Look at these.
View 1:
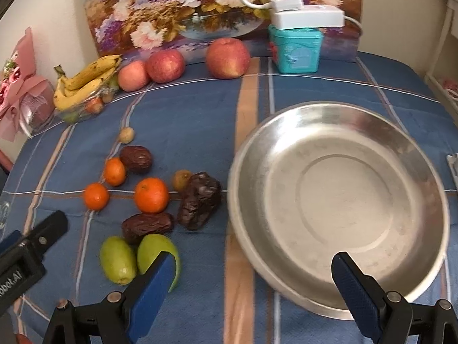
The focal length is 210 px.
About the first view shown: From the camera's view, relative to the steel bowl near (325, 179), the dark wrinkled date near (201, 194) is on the left.
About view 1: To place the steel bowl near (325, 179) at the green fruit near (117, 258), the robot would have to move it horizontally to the left in the image.
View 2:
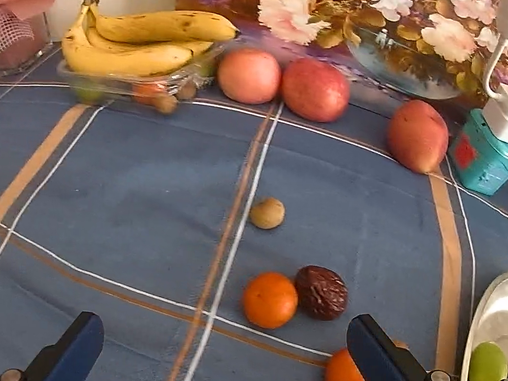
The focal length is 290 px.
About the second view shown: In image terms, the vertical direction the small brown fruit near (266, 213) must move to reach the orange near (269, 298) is down.
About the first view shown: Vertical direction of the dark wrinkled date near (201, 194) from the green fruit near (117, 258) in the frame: up
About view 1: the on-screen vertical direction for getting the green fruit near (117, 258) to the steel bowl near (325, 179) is up
